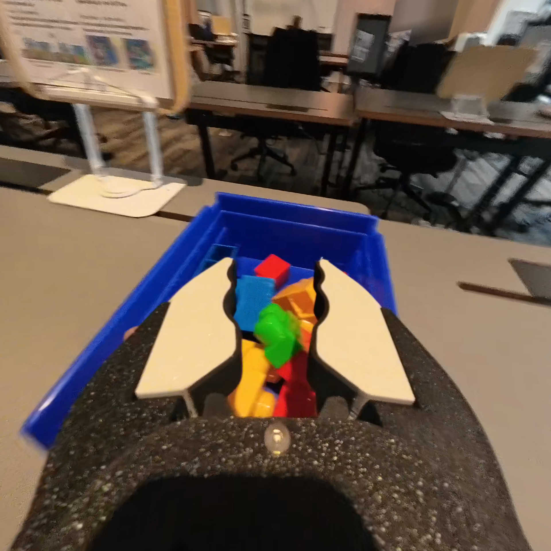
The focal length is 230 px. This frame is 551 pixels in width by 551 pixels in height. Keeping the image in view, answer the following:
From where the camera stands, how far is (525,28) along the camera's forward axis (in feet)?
4.64

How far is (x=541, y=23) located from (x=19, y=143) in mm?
4341

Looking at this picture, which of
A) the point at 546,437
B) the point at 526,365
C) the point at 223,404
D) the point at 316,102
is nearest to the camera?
the point at 223,404

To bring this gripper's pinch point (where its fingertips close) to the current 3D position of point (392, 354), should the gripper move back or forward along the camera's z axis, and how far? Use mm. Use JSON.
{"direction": "back", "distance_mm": 72}

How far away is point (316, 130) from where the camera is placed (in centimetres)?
140.6

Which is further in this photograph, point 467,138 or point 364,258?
point 467,138

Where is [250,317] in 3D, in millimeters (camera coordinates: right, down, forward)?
(-27, 45, 249)

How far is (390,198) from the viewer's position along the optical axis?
213.3 centimetres

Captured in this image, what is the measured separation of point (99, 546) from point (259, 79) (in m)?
3.00

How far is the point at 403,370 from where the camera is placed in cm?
6.6

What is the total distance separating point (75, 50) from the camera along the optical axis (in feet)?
1.25

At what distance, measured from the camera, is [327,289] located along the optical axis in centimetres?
9.9

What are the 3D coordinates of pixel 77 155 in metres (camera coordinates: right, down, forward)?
(-2.122, -1.293, 2.483)

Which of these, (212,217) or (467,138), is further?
(467,138)

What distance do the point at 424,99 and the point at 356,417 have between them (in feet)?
6.97

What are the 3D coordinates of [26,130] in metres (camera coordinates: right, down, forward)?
(-2.713, -1.584, 2.520)

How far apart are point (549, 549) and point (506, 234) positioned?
2354 millimetres

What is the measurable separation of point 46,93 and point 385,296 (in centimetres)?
64.2

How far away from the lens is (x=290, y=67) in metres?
2.44

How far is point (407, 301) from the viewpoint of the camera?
36.3 centimetres

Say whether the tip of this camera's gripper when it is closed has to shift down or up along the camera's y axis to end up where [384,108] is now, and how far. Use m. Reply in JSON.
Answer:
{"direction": "up", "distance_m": 0.929}

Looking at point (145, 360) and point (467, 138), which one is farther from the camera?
point (467, 138)

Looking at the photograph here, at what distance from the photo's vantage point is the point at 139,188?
493 mm

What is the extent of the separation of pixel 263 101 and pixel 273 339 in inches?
69.49

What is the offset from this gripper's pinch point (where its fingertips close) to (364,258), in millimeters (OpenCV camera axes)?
(111, -11, 145)

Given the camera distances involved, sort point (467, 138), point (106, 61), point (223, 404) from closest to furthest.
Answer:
point (223, 404) → point (106, 61) → point (467, 138)

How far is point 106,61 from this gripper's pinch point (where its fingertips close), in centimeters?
49.8
